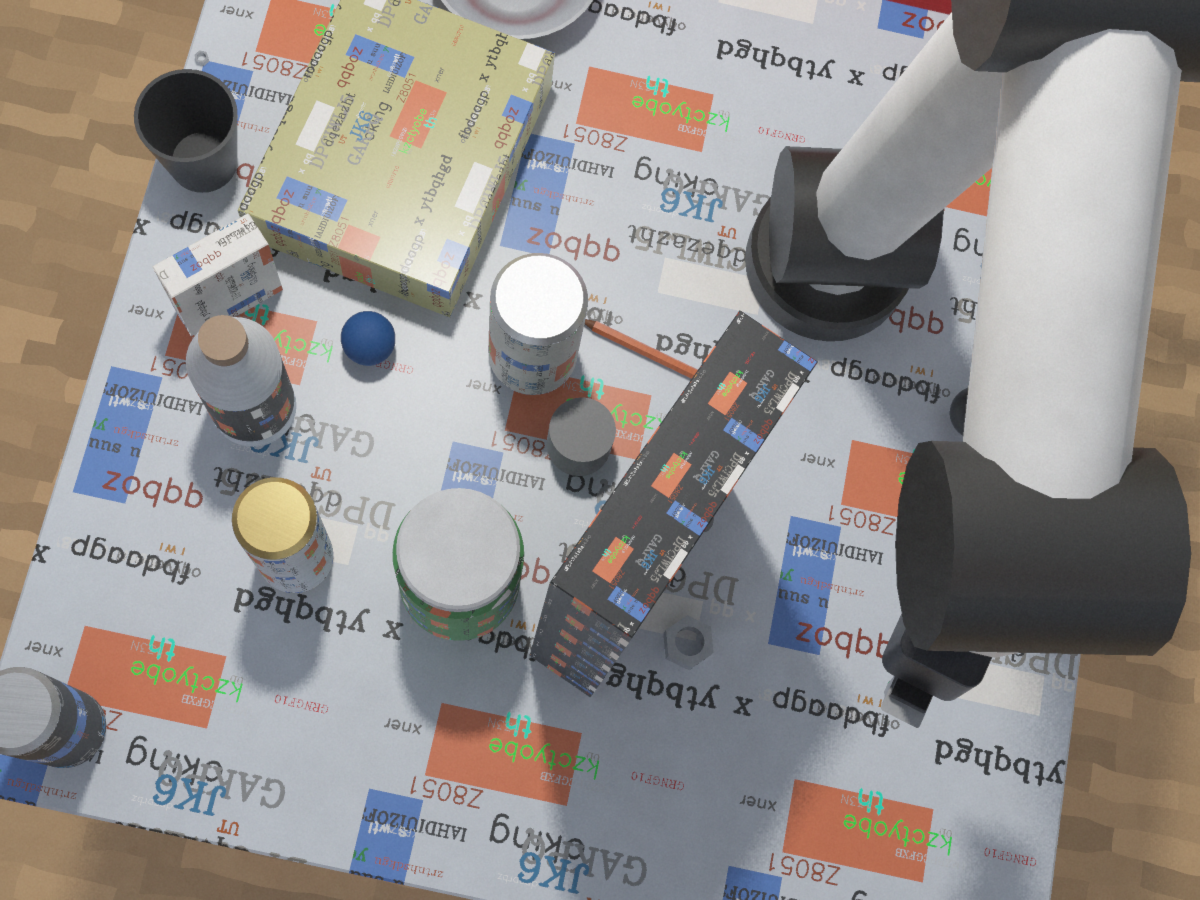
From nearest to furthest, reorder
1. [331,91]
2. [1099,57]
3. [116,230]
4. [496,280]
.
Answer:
1. [1099,57]
2. [496,280]
3. [331,91]
4. [116,230]

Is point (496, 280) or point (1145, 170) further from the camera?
point (496, 280)

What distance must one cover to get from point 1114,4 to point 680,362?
56.7 cm

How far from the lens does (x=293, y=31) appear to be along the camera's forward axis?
4.012 ft

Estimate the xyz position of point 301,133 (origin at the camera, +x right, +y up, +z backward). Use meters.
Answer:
(-0.217, 0.230, -1.144)

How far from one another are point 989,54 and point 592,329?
1.802ft

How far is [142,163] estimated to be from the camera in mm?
2071

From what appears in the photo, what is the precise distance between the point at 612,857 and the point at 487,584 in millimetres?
227

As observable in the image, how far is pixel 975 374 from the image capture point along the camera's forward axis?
699 millimetres

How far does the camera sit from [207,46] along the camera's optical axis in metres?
1.214

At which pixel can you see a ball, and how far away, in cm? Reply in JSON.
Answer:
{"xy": [368, 338], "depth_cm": 112.4}

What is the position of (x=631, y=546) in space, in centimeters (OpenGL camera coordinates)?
(1.7, -5.1, -83.5)

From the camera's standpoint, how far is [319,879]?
1.859m

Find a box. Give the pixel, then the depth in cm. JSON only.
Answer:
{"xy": [220, 274], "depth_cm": 107.9}

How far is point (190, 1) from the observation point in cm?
213.7

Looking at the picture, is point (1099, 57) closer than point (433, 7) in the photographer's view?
Yes

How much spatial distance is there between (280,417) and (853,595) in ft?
1.409

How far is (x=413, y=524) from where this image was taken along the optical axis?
3.291 feet

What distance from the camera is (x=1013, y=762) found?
112.1cm
